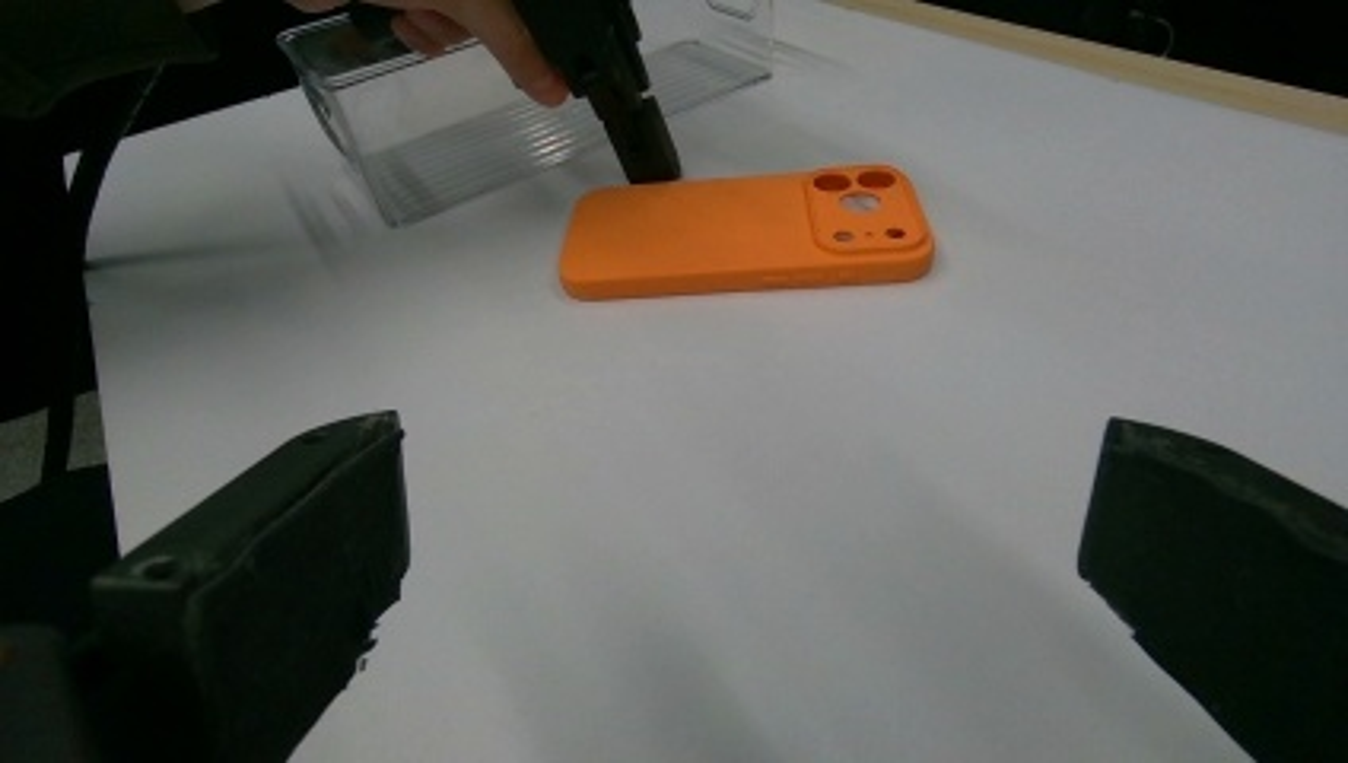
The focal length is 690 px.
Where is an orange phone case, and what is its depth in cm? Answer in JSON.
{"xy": [825, 227], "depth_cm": 28.1}
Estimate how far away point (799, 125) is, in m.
0.38
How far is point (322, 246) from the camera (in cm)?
34.8
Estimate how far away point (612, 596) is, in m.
0.19
